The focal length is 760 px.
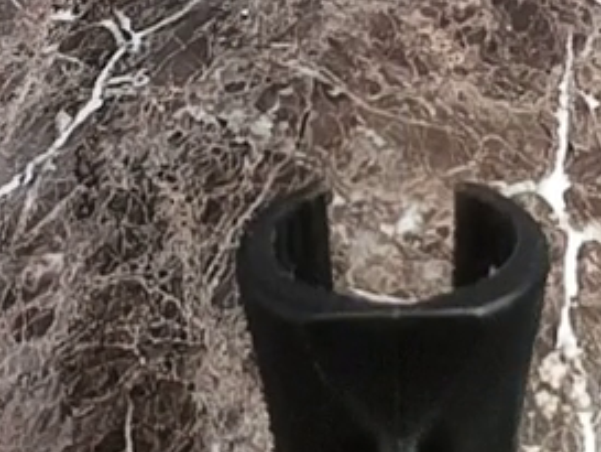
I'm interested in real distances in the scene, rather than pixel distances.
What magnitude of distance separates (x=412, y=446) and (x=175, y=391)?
201 mm

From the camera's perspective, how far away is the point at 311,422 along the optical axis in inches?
3.68

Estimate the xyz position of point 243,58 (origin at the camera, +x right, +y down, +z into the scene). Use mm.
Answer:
(-28, -81, 361)

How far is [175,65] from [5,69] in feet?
0.30

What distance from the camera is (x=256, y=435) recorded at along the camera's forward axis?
267mm

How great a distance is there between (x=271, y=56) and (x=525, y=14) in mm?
135

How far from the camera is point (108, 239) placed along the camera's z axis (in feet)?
1.02

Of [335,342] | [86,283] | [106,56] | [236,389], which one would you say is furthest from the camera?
[106,56]

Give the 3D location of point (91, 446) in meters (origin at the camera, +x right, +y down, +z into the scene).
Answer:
(-0.078, 0.082, 0.266)

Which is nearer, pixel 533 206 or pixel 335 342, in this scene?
pixel 335 342

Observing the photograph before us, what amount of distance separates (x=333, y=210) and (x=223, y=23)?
126mm

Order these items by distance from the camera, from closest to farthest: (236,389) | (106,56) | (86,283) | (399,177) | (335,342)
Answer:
(335,342)
(236,389)
(86,283)
(399,177)
(106,56)

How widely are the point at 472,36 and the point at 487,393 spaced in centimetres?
30.6

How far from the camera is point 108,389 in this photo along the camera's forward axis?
27.7cm

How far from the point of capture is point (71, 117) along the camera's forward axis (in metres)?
0.35

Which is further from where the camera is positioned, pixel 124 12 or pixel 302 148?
pixel 124 12

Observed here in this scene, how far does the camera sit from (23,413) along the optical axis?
272mm

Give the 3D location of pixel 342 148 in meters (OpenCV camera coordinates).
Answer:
(0.018, -0.034, 0.331)

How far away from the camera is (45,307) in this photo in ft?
0.97

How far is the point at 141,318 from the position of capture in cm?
29.2

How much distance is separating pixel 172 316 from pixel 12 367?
68 mm

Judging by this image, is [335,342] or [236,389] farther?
[236,389]

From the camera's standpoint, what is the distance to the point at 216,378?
27.9 cm
